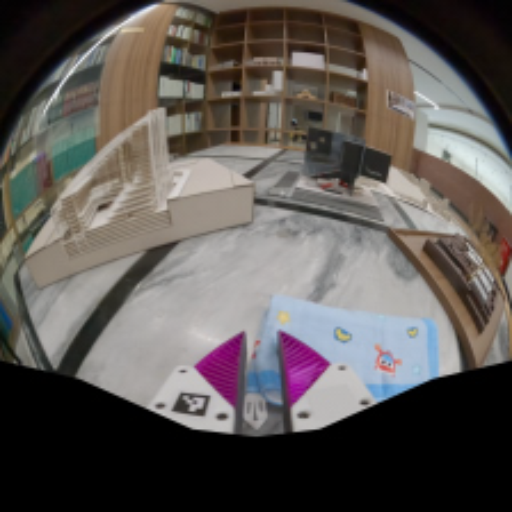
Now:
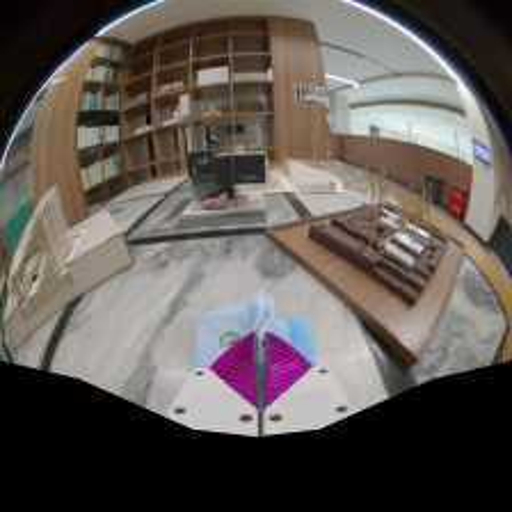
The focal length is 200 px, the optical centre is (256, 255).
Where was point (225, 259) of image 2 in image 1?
[359, 247]
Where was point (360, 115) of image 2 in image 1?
[436, 136]
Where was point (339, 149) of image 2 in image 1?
[414, 164]
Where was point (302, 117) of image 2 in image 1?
[392, 125]
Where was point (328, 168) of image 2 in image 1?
[418, 183]
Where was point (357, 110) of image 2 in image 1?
[434, 131]
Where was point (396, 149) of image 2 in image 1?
[464, 183]
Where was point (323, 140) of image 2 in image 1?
[407, 152]
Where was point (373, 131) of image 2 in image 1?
[445, 156]
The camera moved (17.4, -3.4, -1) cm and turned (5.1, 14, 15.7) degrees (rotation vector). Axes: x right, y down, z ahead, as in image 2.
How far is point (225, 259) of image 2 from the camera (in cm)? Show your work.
Match in image 1: (359, 247)
Lens distortion: too large to triangulate
Depth ≈ 42.1 cm
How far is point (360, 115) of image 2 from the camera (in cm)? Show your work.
Match in image 1: (436, 136)
Lens distortion: too large to triangulate
Depth ≈ 511.9 cm
